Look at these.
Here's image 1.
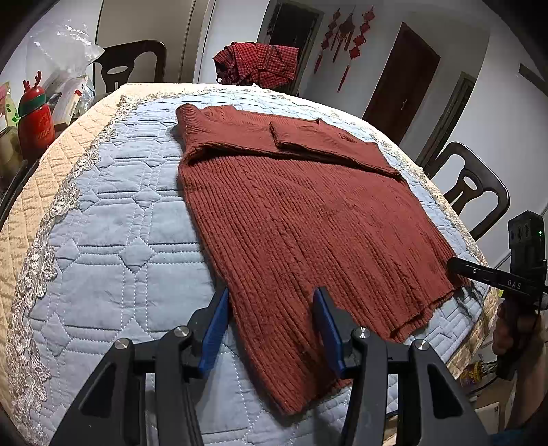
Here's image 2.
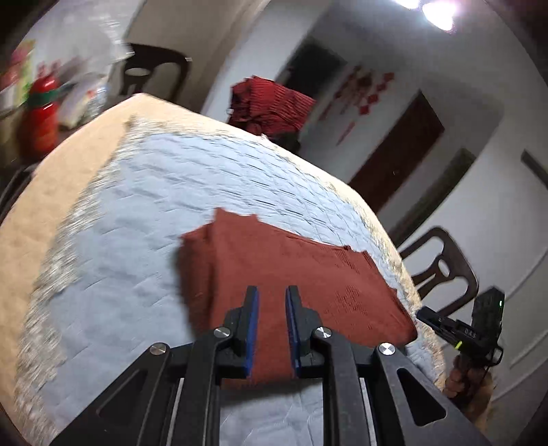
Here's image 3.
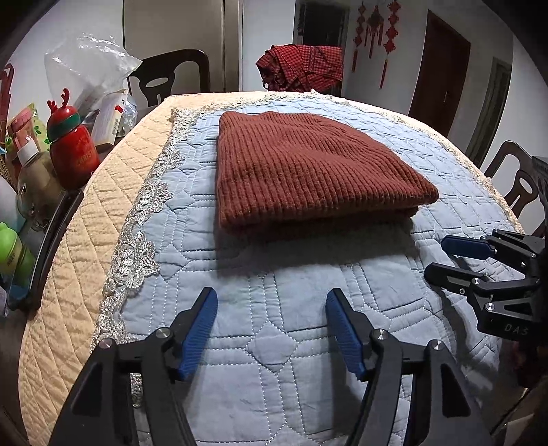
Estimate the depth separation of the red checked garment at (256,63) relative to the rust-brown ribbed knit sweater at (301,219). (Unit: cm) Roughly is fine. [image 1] ~67 centimeters.
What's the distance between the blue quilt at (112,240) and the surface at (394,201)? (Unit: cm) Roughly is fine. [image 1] ~31 centimeters.
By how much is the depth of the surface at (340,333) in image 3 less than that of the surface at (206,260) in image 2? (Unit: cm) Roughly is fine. 10 centimeters.
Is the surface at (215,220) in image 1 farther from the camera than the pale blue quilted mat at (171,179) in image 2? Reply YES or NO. NO.
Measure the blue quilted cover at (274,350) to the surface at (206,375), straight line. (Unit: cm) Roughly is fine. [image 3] ~4 centimeters.
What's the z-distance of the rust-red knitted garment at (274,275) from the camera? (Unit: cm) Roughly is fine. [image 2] ~22 centimeters.
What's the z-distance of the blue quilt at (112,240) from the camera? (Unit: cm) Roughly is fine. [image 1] ~12 centimeters.
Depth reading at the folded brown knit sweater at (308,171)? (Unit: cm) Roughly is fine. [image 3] ~13 centimeters.
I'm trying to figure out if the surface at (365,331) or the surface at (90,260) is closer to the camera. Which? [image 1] The surface at (365,331).
